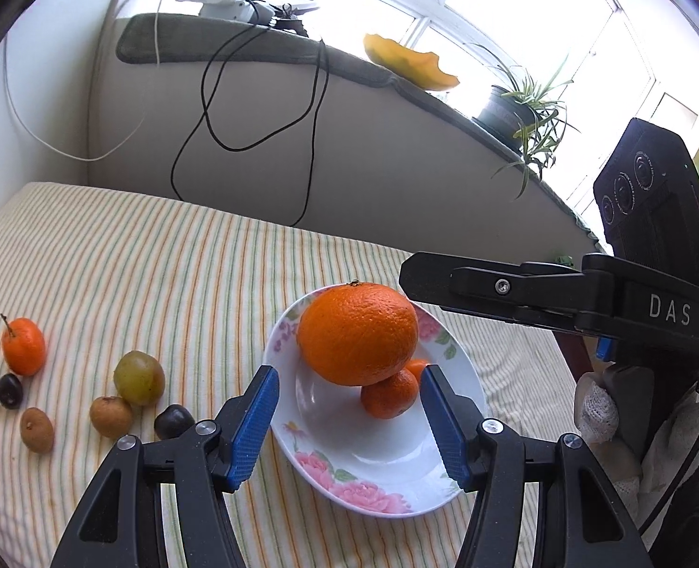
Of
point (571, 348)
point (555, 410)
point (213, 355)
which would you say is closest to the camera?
point (213, 355)

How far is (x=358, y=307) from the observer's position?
15.4 centimetres

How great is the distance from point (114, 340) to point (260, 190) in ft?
1.166

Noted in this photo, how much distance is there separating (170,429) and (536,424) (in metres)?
0.355

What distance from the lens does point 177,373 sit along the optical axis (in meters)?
0.154

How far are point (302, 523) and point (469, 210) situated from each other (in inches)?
23.40

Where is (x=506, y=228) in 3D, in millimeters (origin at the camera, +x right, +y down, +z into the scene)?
(377, -138, 612)

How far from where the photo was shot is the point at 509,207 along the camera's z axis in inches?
22.29

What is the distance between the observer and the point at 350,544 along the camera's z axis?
120mm

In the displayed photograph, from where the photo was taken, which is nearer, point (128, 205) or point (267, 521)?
point (267, 521)

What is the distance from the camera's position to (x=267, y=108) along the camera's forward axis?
343 millimetres

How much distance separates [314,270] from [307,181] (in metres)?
0.244

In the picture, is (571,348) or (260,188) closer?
(260,188)

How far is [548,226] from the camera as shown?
0.630 meters

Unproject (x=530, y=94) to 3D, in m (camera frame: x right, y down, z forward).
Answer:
(0.389, -0.417, 0.431)

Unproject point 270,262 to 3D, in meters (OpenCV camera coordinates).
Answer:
(-0.071, -0.020, 0.253)

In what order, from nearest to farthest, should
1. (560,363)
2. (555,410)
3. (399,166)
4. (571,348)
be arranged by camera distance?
1. (555,410)
2. (560,363)
3. (399,166)
4. (571,348)

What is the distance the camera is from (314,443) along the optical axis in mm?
146

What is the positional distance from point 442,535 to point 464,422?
6.11 inches

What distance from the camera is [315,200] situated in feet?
1.589

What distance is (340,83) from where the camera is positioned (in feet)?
1.116

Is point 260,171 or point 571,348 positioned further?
point 571,348

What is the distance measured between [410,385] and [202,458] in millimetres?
145
